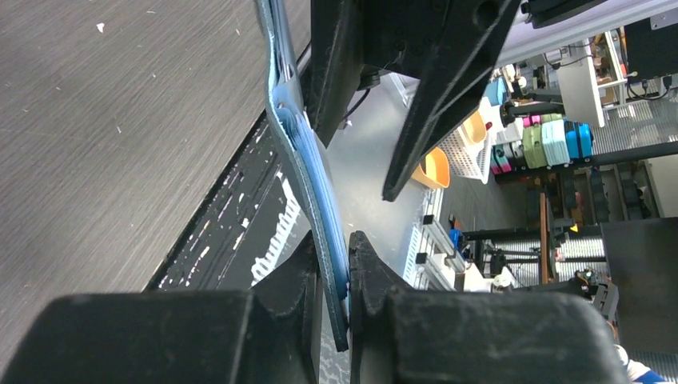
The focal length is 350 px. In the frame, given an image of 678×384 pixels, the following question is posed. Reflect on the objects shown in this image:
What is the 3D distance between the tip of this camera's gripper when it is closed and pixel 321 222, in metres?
0.052

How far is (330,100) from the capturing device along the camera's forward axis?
151 millimetres

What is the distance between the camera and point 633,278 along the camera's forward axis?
3260 mm

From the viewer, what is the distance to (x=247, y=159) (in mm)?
473

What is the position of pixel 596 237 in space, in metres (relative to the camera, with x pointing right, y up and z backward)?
(2.709, -0.450, -3.586)

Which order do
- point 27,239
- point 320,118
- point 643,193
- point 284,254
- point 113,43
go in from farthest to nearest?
1. point 643,193
2. point 284,254
3. point 113,43
4. point 27,239
5. point 320,118

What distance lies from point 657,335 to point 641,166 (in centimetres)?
213.5

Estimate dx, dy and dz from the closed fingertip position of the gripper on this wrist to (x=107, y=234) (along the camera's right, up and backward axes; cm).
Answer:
(-21.8, -2.1, -17.7)

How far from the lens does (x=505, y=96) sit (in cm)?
138.6

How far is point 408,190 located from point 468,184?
340.2 cm

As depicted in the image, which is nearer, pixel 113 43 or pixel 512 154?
pixel 113 43

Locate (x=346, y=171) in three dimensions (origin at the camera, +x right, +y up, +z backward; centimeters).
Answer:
(1.5, 4.3, -65.6)

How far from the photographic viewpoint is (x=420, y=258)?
0.824 metres

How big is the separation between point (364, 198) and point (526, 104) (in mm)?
1036

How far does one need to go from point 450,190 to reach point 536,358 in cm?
363.6

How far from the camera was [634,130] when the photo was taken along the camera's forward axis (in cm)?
410.5

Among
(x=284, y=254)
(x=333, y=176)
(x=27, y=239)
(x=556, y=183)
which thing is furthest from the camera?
(x=556, y=183)

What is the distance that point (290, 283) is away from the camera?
87mm

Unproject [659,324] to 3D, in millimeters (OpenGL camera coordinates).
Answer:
(2820, -1144, -3012)

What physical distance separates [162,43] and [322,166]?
39.3 cm

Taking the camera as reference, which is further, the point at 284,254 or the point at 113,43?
the point at 284,254

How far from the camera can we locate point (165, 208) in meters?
0.375

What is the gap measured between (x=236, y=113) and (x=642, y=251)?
428.0cm

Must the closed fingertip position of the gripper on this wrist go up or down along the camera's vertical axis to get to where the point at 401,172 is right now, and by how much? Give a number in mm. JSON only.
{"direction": "up", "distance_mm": 27}

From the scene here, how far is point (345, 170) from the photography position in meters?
0.653

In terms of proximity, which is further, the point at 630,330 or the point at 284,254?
the point at 630,330

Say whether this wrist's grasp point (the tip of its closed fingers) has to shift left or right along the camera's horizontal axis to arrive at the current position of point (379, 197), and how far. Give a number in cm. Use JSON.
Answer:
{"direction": "right", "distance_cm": 8.9}
